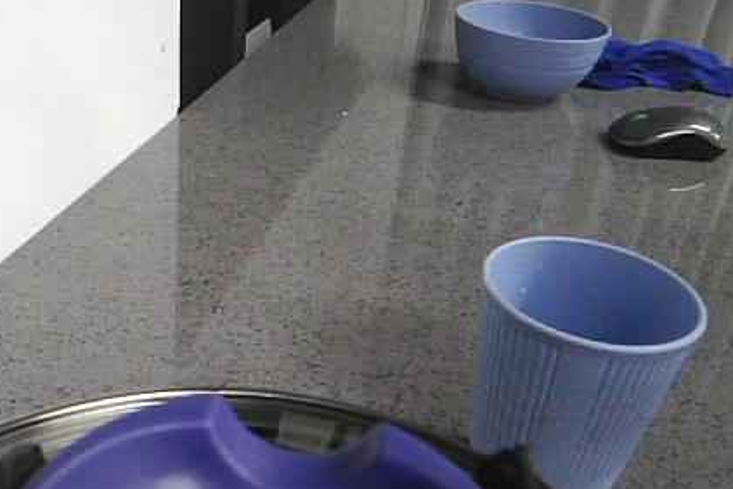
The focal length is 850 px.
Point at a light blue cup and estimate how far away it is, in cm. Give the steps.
Position in the image: (605, 361)
Opposite edges: (482, 307), (658, 409)
Span in pixels = √((658 − 482)² + (409 − 307)²) = 203 px
Physical span ≈ 7.5 cm
Depth = focal length × physical span / span in pixels = 850 × 7.5 / 203 = 31.4 cm
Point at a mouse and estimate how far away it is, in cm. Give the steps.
Position in the image: (668, 132)
Opposite edges: (666, 106), (666, 158)
Span in pixels = 158 − 106 = 52 px
Physical span ≈ 4.5 cm
Depth = focal length × physical span / span in pixels = 850 × 4.5 / 52 = 73.6 cm
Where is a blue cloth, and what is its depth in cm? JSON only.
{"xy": [664, 63], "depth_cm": 89.4}
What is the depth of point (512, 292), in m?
0.363
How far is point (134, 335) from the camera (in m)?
0.453
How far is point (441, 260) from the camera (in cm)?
54.8
